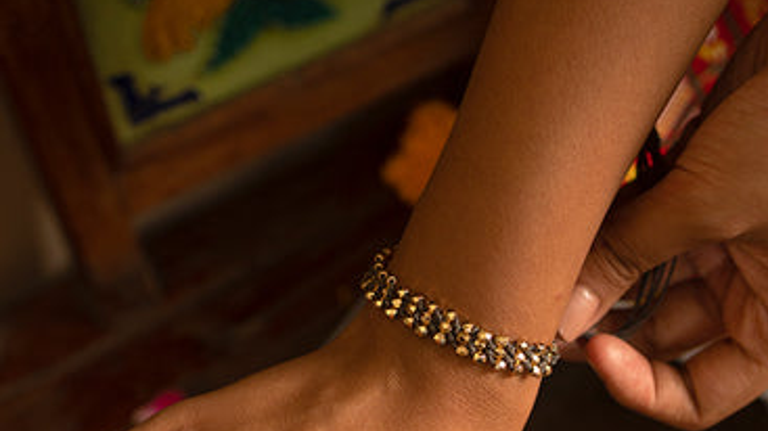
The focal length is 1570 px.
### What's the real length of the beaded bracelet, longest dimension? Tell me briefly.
5.9 cm end to end.

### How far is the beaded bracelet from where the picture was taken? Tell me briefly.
That's 43.6 cm.

